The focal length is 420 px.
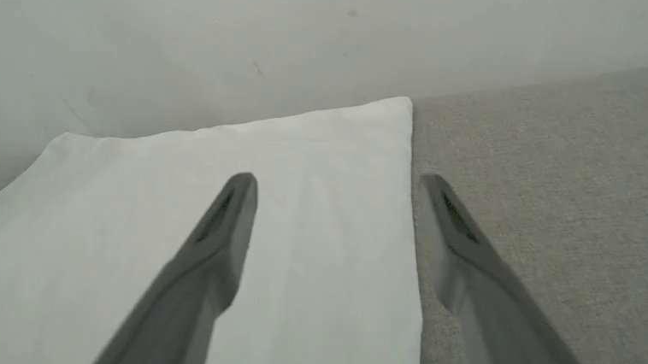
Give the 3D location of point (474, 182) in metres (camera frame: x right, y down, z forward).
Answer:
(0.098, 0.000, 0.270)

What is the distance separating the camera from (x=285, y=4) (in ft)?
1.467

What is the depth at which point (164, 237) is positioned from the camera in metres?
0.280

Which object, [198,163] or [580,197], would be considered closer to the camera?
[580,197]

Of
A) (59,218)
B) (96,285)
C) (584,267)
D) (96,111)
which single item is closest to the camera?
(584,267)

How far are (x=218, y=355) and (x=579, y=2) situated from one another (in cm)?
48.0

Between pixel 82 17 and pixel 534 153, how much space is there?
47.9 cm

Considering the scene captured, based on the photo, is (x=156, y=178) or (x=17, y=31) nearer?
(x=156, y=178)

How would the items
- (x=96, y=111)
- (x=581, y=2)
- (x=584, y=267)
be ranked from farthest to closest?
1. (x=96, y=111)
2. (x=581, y=2)
3. (x=584, y=267)

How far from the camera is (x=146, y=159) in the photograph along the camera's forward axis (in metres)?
0.384

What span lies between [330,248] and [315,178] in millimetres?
74

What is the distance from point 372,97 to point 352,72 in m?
0.041

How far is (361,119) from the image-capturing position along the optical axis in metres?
0.360

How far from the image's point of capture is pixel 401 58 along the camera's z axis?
47.8 centimetres

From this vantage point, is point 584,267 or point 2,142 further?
point 2,142

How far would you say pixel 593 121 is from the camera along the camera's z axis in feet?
0.982

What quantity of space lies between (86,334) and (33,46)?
16.27 inches

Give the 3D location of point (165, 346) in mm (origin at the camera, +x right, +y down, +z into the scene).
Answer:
(-24, 25, 66)

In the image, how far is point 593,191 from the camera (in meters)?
0.244

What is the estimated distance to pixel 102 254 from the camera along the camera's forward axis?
10.98 inches

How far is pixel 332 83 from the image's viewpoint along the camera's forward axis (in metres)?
0.502

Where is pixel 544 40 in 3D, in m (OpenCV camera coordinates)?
(0.249, -0.159, 0.456)

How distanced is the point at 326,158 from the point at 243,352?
6.39 inches
